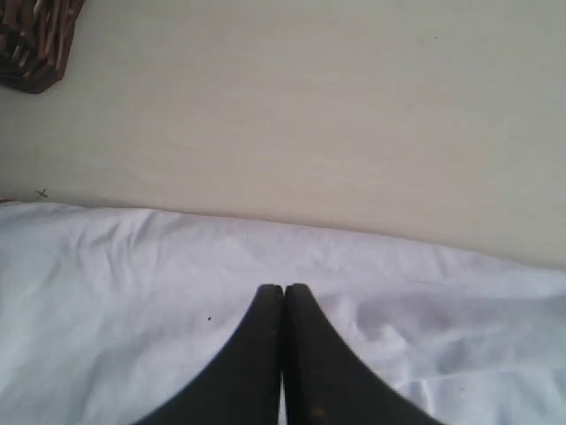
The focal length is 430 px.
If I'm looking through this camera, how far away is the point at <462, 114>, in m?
0.268 m from the camera.
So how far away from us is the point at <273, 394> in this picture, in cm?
It's roughly 6.8 cm from the lens.
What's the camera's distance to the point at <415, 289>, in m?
Depth: 0.251 m.
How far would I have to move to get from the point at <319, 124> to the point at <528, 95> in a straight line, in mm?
125 mm or so.
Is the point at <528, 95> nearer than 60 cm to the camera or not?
Yes
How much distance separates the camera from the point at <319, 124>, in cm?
Approximately 28.4 cm.
